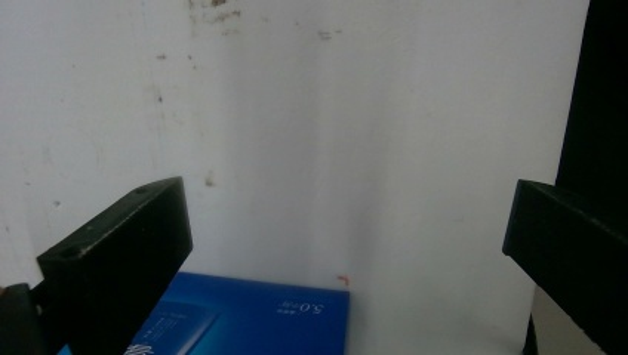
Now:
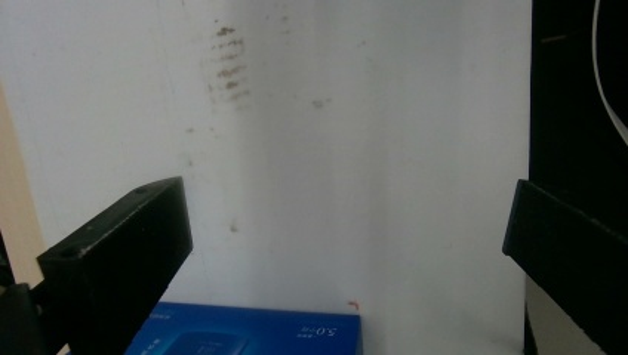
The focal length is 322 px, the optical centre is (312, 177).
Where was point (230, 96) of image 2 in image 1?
[215, 17]
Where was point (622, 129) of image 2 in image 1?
out of view
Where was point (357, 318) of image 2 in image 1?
[347, 295]
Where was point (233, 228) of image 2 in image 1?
[208, 182]
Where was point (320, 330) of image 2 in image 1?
[304, 306]
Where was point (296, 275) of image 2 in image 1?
[280, 243]
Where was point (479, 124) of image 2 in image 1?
[516, 77]
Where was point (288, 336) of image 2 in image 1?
[266, 311]
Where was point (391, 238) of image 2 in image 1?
[395, 206]
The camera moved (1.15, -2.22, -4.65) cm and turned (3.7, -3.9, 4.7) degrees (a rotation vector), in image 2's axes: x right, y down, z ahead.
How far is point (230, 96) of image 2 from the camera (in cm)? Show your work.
Same point in image 1: (215, 17)
Lens distortion: small
Corrected for the turn = (215, 17) rotated by (-3.7, 3.9, -4.7) degrees = (230, 52)
Disparity in y = 52 - 96 = -44 px
Pixels from centre = 52 - 177 = -125 px
Depth = (focal length · move down - pixels from centre · move ahead) / disparity = (322 · (-2.22) - (-125) · (-4.65)) / (-44) = (-714.84 - 581.25) / (-44) = -1296.09 / (-44) = 29.5 cm
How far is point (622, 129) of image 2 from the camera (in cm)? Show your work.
Same point in image 1: out of view, so can't triangulate
Depth by eye ≈ 29.2 cm
